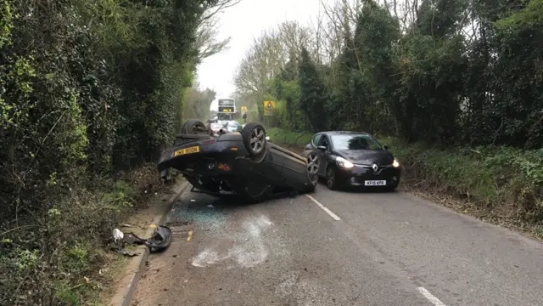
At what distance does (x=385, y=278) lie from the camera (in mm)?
4832

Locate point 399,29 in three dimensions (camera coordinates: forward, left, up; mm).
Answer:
(13961, -4511, 4361)

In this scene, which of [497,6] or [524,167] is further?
[497,6]

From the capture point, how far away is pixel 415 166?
40.9 feet

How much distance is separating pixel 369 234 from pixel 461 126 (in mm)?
6620

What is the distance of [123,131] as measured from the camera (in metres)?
9.25

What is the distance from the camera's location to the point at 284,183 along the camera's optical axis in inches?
388

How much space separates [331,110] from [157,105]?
1398 centimetres

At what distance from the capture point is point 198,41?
25.0 metres

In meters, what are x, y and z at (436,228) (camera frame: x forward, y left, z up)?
(7.22, -3.01, -1.37)

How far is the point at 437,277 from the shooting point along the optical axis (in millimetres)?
4840

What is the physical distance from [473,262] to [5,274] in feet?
17.7

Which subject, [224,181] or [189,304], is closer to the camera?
[189,304]

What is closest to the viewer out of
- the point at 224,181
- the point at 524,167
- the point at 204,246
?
the point at 204,246

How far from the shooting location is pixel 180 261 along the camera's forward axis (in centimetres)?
575

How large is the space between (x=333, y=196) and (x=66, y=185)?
7.27m

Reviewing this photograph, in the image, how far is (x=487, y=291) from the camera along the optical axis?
443cm

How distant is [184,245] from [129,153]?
12.7 feet

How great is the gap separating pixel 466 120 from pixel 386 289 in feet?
28.2

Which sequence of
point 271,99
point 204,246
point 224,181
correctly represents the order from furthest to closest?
point 271,99
point 224,181
point 204,246

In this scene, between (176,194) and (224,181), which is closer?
(224,181)

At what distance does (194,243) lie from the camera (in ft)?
21.6

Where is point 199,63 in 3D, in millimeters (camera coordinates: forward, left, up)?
(25812, 4683, 5847)
